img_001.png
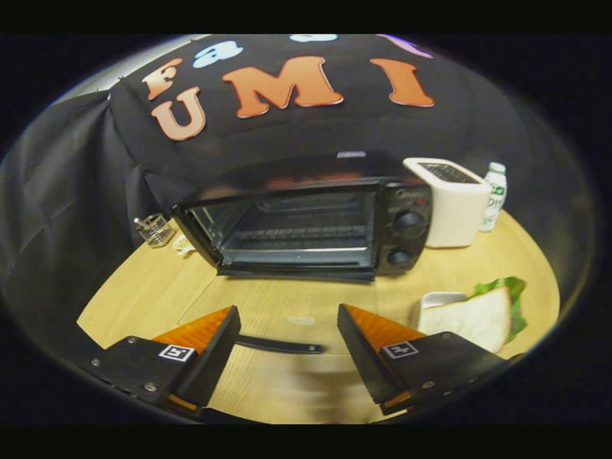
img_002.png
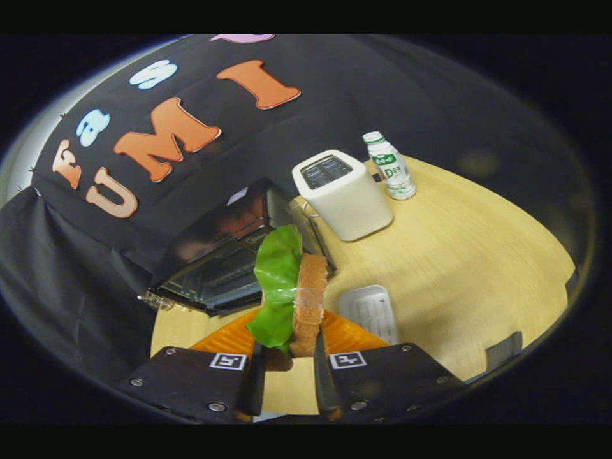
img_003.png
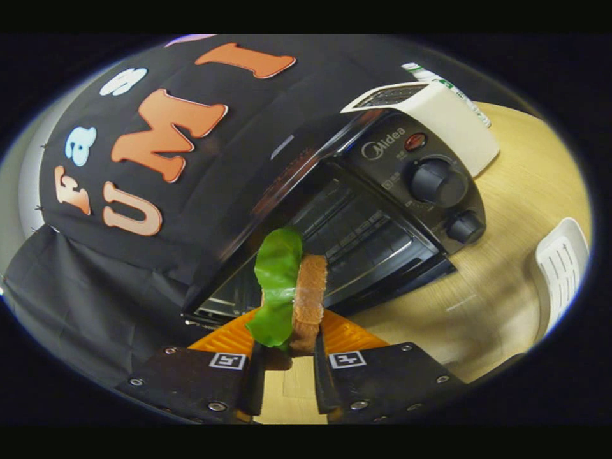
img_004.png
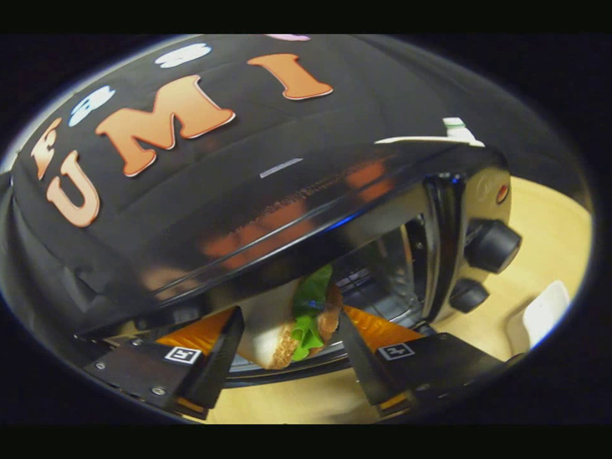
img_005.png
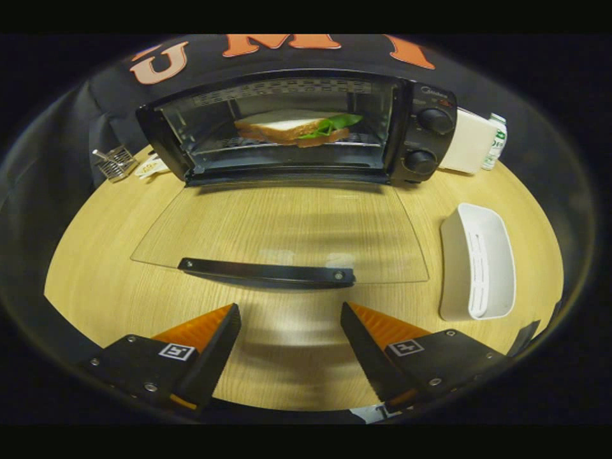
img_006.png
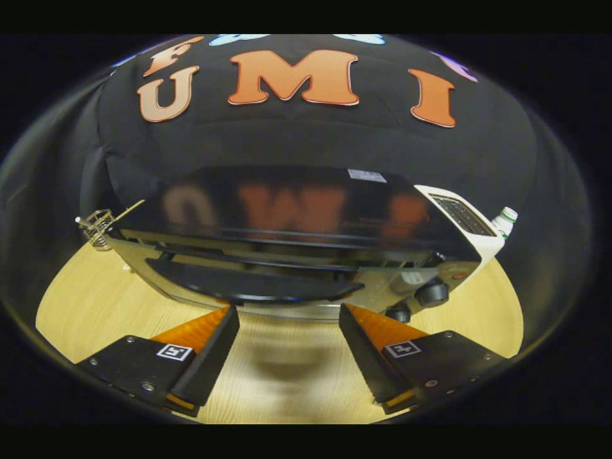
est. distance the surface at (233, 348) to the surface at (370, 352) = 0.236 m
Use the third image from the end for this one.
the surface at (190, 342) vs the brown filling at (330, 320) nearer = The surface at (190, 342)
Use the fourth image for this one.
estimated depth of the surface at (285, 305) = 0.134 m
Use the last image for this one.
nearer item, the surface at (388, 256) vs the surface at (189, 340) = The surface at (189, 340)
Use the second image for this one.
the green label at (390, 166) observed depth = 0.357 m
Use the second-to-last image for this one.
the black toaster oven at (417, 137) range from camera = 0.182 m
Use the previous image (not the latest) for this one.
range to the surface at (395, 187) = 0.271 m
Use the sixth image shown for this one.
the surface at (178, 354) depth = 0.064 m
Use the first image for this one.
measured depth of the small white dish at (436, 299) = 0.242 m
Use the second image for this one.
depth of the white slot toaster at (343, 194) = 0.320 m
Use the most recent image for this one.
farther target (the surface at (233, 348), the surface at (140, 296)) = The surface at (140, 296)
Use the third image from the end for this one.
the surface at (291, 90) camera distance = 0.470 m
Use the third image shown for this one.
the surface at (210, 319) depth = 0.261 m
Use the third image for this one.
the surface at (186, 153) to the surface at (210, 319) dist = 0.584 m
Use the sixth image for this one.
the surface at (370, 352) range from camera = 0.084 m
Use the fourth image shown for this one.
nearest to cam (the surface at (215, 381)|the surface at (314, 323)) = The surface at (215, 381)
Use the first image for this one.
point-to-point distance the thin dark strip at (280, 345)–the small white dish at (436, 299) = 0.235 m
